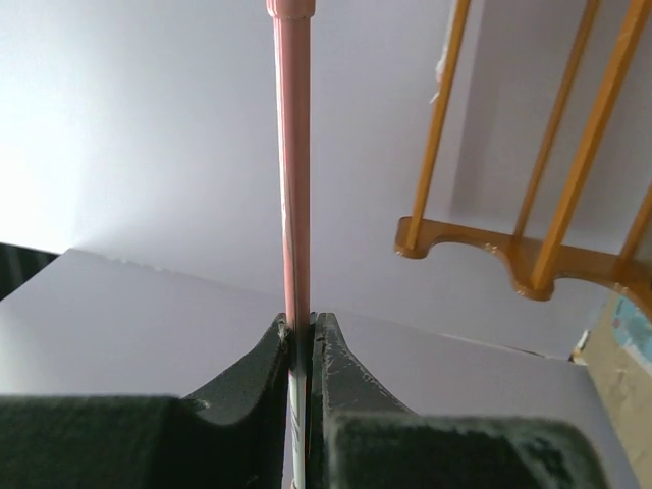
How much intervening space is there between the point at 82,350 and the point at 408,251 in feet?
1.545

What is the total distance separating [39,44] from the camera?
0.618 meters

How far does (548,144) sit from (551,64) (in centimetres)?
8.9

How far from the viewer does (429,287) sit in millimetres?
687

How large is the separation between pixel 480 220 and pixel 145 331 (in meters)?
0.514

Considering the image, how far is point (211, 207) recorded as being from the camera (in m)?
0.693

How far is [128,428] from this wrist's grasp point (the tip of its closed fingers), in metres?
0.115

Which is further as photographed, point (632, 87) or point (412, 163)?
point (412, 163)

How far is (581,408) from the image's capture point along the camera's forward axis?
59.8 cm

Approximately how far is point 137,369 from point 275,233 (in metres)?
0.276

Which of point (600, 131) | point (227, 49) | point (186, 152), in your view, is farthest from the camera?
point (186, 152)

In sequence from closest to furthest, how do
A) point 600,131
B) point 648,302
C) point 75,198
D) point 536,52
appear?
point 600,131
point 648,302
point 536,52
point 75,198

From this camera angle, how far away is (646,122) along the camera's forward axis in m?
0.495

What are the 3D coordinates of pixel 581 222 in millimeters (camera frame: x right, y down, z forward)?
(333, -28, 560)

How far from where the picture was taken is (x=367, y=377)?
0.306 ft

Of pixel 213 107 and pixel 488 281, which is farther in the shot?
pixel 488 281

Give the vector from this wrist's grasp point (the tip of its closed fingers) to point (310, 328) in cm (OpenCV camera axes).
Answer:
(0.0, -0.2, -2.1)

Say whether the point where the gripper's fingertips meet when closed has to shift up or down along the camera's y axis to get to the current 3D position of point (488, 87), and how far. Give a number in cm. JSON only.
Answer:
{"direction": "up", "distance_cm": 21.6}

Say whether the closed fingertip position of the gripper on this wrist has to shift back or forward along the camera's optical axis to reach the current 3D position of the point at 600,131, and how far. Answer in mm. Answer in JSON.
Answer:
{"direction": "forward", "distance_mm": 230}

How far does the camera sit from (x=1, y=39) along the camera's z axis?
2.050 ft

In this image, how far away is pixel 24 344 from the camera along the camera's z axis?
611mm

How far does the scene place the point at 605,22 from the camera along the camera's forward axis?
1.489 feet

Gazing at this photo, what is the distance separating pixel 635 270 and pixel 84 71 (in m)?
0.775

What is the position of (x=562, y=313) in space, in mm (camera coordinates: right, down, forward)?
(365, 106, 663)

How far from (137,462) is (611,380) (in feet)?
2.178

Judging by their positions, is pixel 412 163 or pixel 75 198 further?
pixel 75 198

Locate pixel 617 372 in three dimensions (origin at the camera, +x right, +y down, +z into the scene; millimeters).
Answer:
(371, 162, 542)
